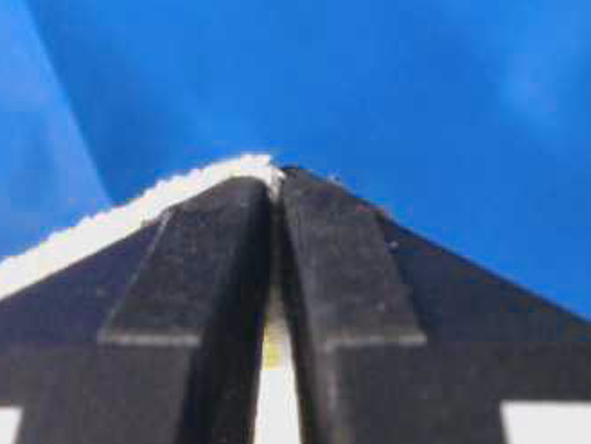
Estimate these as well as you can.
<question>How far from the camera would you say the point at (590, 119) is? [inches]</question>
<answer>12.1 inches</answer>
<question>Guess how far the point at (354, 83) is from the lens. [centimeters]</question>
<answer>30.7 centimeters</answer>
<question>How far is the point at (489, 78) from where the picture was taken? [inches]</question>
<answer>12.2 inches</answer>
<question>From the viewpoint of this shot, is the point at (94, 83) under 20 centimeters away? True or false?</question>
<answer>False</answer>
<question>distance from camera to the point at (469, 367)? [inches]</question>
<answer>3.3 inches</answer>
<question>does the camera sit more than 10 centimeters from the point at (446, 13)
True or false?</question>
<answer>True</answer>
